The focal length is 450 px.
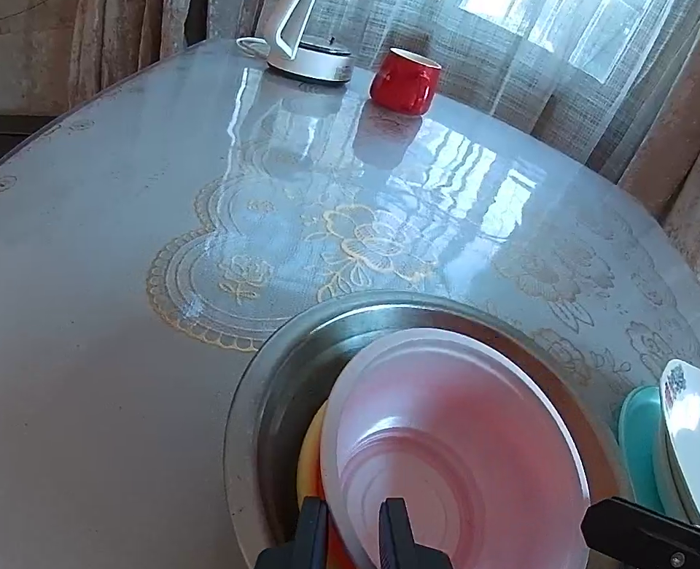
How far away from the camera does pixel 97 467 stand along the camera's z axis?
151 mm

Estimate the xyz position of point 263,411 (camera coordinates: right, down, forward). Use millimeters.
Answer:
(-28, 40, 139)

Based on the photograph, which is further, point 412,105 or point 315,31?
point 315,31

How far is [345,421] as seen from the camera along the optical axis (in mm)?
140

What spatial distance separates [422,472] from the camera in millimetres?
171

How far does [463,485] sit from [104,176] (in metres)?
0.328

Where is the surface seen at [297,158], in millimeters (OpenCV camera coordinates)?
(-48, -120, 409)

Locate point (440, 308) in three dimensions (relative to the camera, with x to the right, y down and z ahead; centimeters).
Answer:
(4.1, 1.1, 20.4)

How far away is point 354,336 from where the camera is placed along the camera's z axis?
0.597ft

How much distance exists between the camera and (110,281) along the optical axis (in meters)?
0.230

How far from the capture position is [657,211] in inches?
39.01

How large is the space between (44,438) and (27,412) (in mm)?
17

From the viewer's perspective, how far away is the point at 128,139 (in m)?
0.363

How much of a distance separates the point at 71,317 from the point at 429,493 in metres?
0.197

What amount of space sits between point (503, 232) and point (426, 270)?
14.6 centimetres

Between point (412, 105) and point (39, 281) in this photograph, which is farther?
point (412, 105)

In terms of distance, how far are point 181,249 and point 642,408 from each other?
0.345 metres

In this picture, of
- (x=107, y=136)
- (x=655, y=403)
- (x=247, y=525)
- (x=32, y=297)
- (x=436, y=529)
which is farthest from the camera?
(x=107, y=136)

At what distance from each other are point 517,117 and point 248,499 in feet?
3.895

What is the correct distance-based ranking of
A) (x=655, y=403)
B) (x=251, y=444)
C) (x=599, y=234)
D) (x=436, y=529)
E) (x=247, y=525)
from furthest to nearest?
(x=599, y=234) → (x=655, y=403) → (x=436, y=529) → (x=251, y=444) → (x=247, y=525)

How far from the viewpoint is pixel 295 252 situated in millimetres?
295

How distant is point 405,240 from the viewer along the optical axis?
0.352 m
